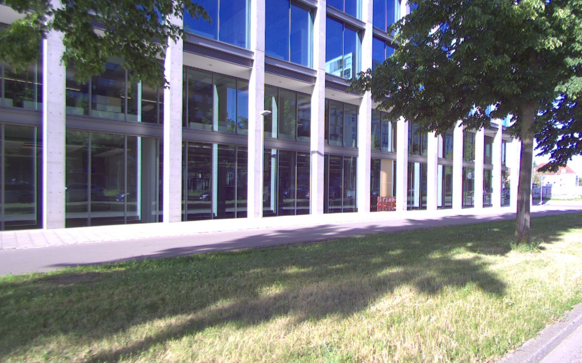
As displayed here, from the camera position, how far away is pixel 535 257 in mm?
7349

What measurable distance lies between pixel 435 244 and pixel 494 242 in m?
1.82

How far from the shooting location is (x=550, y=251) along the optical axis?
323 inches

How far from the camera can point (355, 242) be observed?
9847 millimetres

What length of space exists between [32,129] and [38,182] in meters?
1.78

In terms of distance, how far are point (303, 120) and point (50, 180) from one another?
2571 centimetres

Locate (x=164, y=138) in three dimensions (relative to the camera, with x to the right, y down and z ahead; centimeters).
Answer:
(-480, -159, 1425)

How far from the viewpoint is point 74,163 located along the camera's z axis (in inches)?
547

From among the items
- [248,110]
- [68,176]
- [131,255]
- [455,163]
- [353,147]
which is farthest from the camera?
[455,163]

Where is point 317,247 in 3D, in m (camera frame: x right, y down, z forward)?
(0.64, 1.54, 8.71)

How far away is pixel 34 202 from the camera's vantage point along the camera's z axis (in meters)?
13.2

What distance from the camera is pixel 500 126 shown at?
1278 inches

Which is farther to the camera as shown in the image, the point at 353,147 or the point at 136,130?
the point at 353,147

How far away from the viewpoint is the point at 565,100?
15.8 meters

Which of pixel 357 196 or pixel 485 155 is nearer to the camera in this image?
pixel 357 196

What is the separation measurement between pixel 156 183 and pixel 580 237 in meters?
15.1

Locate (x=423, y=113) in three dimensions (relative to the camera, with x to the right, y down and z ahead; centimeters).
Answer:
(345, -171, 934)

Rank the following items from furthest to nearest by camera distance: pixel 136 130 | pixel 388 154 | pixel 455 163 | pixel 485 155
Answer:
pixel 485 155, pixel 455 163, pixel 388 154, pixel 136 130

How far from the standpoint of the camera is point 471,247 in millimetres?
8918

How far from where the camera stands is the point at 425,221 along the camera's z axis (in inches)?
615

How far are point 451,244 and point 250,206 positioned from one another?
9.45m

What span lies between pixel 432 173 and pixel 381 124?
5089 mm

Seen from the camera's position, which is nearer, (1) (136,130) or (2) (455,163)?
(1) (136,130)
